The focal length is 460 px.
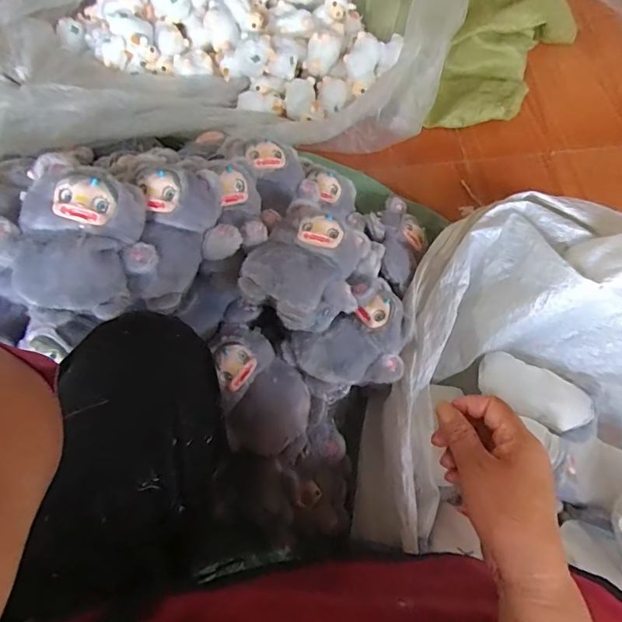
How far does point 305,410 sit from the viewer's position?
2.068 feet

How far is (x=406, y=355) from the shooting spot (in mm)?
709

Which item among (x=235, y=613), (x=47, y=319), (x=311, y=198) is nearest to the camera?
(x=235, y=613)

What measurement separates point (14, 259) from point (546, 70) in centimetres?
119.6

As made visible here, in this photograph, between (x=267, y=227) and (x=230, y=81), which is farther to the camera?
(x=230, y=81)

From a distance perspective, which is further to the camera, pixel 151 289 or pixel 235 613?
pixel 151 289

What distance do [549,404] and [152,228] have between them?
61.4cm

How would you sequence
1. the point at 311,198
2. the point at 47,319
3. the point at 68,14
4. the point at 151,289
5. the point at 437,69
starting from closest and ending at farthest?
the point at 47,319 < the point at 151,289 < the point at 311,198 < the point at 437,69 < the point at 68,14

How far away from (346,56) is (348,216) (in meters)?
0.42

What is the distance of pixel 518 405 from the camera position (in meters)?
0.70

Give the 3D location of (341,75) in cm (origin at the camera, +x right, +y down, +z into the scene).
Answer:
(6.5, -50.1, 99.0)

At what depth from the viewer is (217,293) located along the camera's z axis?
627mm

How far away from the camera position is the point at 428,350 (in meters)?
0.71

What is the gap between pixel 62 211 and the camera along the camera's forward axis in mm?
484

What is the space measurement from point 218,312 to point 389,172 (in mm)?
566

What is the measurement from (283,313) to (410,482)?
0.962 feet

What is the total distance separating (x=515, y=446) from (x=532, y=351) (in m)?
0.50

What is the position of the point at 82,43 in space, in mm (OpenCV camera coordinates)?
(-513, -598, 1041)

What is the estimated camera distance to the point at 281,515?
2.065 feet

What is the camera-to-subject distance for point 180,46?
982 millimetres

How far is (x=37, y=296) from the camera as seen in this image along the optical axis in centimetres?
47.4

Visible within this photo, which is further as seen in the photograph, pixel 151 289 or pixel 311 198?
pixel 311 198

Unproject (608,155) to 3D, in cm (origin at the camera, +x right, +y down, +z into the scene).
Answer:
(62.1, -32.6, 97.1)
